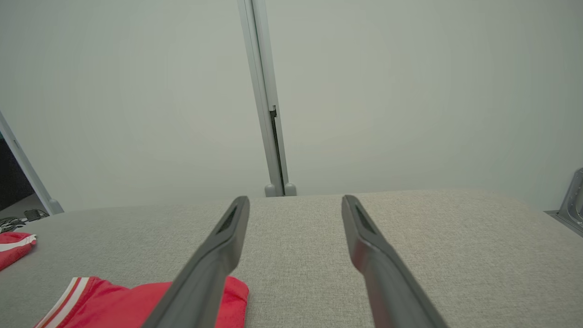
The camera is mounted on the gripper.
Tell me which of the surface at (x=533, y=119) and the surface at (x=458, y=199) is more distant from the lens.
the surface at (x=533, y=119)

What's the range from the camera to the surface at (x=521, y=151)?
64.3 cm

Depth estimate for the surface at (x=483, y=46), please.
57.6 cm

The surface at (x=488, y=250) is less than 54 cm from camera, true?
yes

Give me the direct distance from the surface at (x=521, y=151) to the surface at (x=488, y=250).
59.3 cm

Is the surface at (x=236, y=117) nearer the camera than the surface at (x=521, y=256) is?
no

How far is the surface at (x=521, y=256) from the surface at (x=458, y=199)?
13.3 cm

